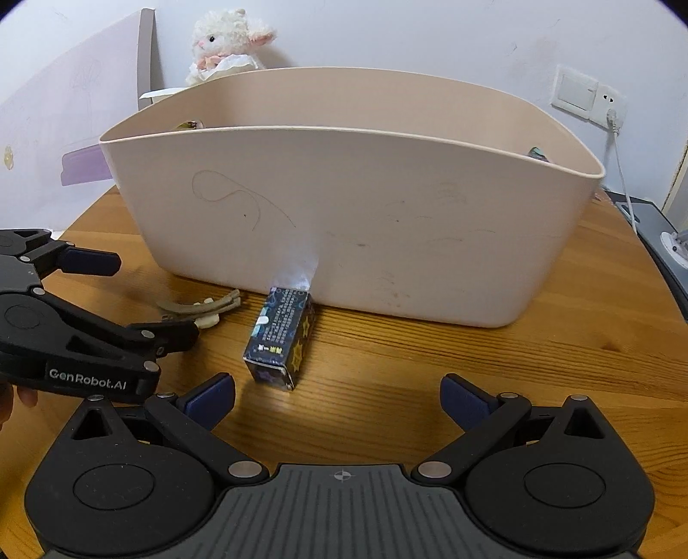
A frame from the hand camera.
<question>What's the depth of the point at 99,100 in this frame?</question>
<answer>About 44.5 cm.</answer>
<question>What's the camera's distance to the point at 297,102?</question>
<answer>About 26.7 cm.</answer>
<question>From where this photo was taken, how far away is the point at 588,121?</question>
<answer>About 39.8 cm.</answer>
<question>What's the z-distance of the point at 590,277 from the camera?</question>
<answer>About 22.6 cm.</answer>
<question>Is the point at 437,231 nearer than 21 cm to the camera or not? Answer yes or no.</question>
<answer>Yes.</answer>
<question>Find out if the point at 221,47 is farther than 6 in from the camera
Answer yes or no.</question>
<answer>Yes.</answer>
